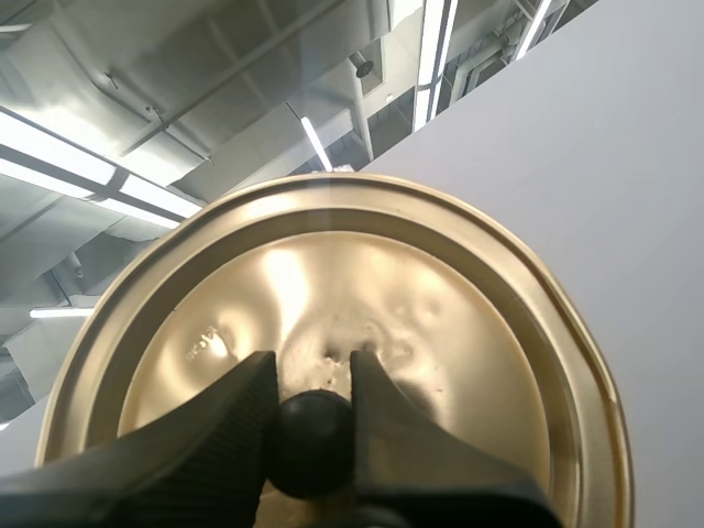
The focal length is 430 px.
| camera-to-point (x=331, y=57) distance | 218.5 cm. |
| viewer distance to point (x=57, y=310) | 252.6 cm. |
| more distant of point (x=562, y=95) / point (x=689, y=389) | Point (x=562, y=95). |
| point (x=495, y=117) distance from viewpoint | 47.1 cm. |
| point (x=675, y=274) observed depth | 39.1 cm. |
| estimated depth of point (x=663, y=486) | 34.1 cm. |
